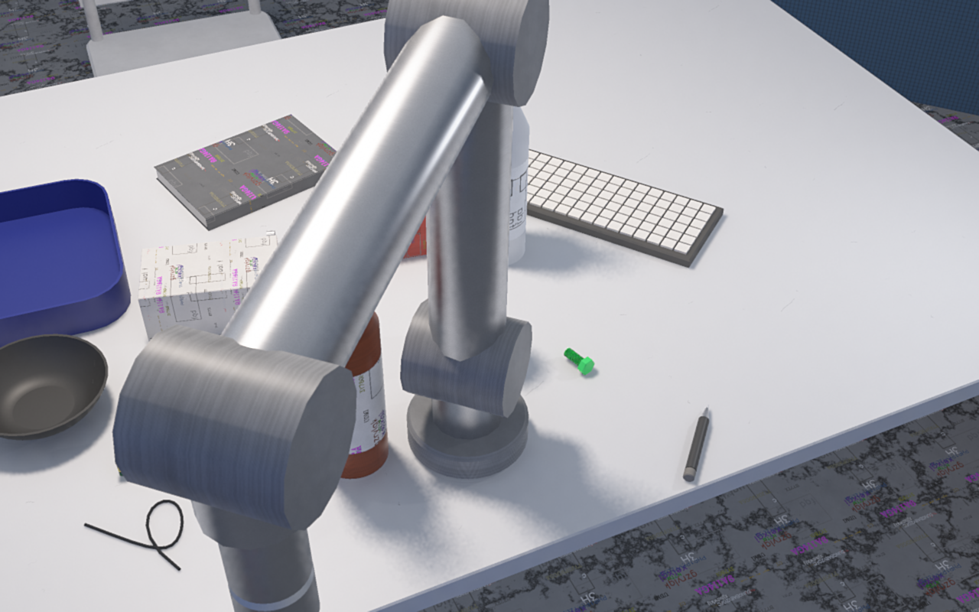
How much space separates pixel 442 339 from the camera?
43.94 inches

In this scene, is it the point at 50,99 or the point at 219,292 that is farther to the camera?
the point at 50,99

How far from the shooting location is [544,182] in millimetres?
1581

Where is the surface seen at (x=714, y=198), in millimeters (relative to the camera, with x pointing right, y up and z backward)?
(313, 149, -1583)

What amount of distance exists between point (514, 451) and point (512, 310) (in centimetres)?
24.9

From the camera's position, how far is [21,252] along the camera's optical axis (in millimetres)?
1474

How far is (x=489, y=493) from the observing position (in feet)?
3.904

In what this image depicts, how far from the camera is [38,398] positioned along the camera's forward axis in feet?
4.201

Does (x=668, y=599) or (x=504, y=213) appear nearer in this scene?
(x=504, y=213)

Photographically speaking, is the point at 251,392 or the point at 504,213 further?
the point at 504,213

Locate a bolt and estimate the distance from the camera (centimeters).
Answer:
(580,361), 132.0 centimeters

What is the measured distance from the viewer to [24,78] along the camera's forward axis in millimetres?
3457

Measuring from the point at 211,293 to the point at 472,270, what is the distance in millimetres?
411

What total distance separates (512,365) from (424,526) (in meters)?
0.190

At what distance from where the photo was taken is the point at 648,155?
5.448 feet

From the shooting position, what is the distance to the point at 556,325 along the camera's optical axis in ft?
4.545

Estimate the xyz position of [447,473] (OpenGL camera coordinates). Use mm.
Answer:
(-45, -176, -1198)

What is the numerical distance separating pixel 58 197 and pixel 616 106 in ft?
2.701
